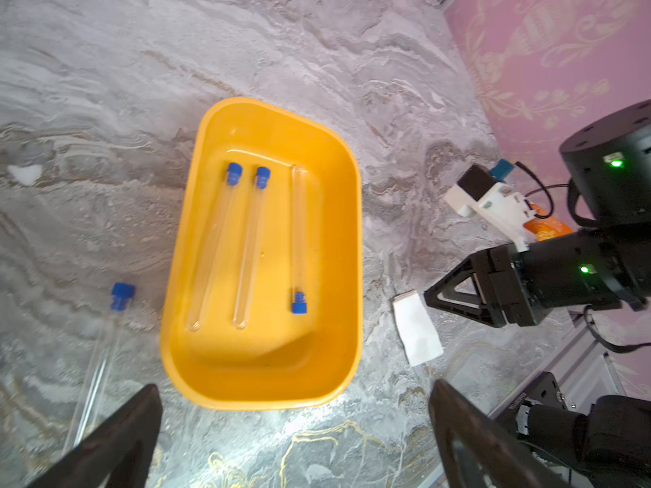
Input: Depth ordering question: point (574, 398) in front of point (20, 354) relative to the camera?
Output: No
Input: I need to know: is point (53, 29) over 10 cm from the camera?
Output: Yes
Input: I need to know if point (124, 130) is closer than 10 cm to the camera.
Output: No
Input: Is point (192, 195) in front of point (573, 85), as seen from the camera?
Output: Yes
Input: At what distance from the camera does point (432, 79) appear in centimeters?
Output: 53.4 cm
